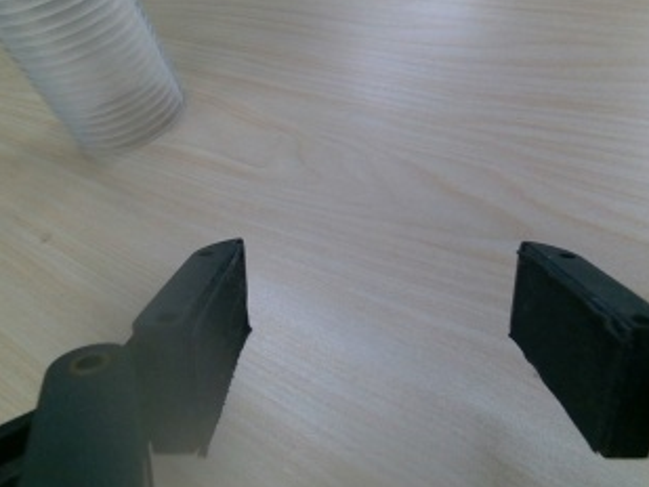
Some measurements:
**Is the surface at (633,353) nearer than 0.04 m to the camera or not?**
no

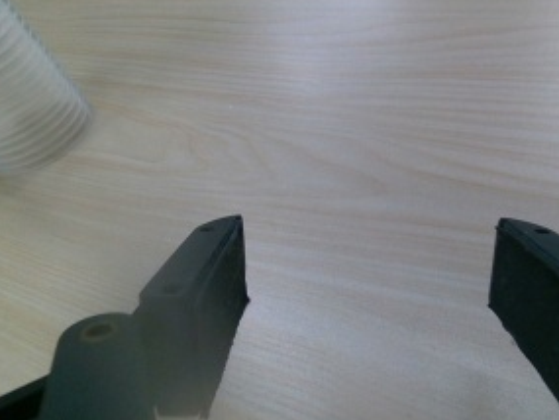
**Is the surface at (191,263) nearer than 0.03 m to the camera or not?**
no

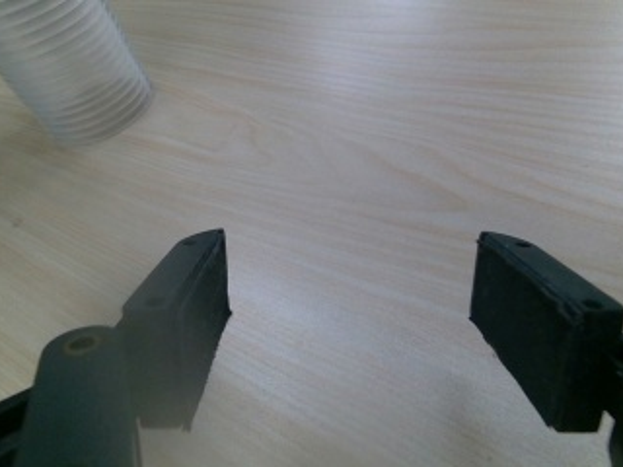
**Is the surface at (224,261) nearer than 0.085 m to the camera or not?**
no

